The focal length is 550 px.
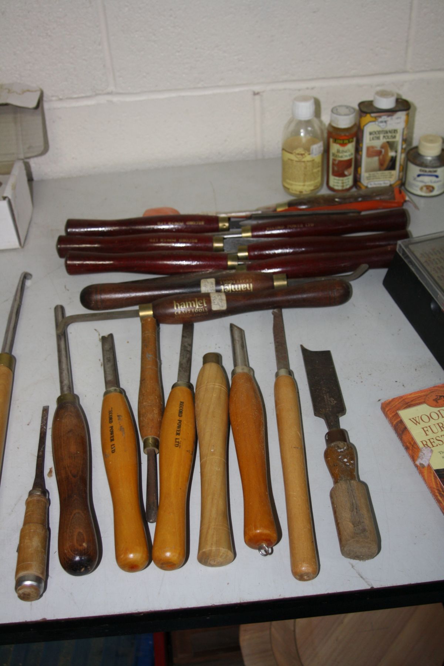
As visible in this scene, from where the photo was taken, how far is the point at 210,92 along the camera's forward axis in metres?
1.03

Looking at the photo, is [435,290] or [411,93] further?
[411,93]

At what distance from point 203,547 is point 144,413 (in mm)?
177

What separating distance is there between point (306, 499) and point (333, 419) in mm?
118

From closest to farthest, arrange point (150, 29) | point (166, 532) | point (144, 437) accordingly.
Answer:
point (166, 532)
point (144, 437)
point (150, 29)

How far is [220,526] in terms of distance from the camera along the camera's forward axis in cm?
53

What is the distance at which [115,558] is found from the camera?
1.81 ft

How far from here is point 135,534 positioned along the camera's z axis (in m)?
0.53

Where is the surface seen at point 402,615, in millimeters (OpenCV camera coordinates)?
(267, 418, 816)

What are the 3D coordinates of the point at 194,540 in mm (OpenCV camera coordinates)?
(-27, 209, 558)

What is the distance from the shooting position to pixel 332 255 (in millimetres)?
823

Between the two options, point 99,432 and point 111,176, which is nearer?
point 99,432

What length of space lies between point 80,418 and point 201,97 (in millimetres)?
686

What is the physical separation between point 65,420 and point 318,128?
67 cm

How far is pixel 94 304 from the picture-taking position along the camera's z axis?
0.79 meters

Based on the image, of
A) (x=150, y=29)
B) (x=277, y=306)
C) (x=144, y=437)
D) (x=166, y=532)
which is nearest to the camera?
(x=166, y=532)

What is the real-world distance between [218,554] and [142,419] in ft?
0.60

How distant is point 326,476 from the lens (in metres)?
0.60

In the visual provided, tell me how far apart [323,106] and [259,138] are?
5.4 inches

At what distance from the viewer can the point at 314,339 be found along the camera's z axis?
76cm

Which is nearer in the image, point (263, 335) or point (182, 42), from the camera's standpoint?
point (263, 335)

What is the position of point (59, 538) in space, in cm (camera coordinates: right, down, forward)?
(-16, 20, 53)

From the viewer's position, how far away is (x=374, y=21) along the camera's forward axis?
3.17 feet
